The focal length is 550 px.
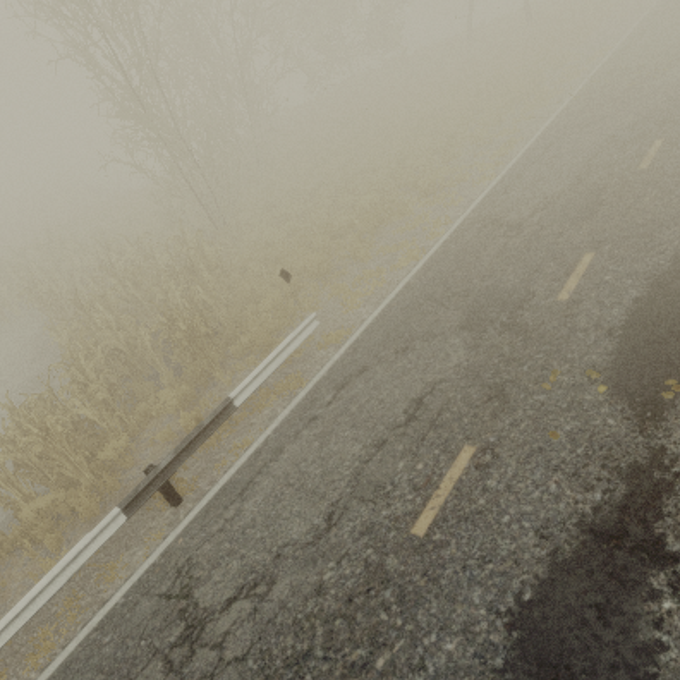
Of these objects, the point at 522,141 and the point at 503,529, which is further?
the point at 522,141

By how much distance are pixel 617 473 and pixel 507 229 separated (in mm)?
7356

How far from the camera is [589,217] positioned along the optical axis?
11.5 m

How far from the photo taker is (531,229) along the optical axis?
11956 mm

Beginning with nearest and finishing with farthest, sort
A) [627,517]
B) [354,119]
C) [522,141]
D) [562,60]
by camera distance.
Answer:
[627,517], [522,141], [562,60], [354,119]

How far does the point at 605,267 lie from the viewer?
9.77m

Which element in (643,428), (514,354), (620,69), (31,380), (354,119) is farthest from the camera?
(354,119)

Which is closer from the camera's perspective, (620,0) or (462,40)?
(620,0)

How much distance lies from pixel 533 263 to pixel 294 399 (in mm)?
5194

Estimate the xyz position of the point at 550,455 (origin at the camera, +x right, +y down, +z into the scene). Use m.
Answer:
(2.61, 1.47, 6.67)

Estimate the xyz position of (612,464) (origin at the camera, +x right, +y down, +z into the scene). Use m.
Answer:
(3.18, 1.48, 6.28)

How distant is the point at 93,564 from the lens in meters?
8.14

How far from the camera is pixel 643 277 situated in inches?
360

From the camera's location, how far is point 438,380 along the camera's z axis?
343 inches

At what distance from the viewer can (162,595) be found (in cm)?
696

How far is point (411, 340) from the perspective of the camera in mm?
10030

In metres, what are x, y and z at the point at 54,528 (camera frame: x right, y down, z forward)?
(-5.05, 3.35, 9.30)

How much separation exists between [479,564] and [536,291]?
18.4ft

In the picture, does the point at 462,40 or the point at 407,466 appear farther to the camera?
the point at 462,40

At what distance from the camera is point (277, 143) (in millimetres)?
30508

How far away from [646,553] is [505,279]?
20.5 feet

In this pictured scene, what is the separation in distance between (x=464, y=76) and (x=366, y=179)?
36.9 ft

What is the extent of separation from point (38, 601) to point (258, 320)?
6.94 m
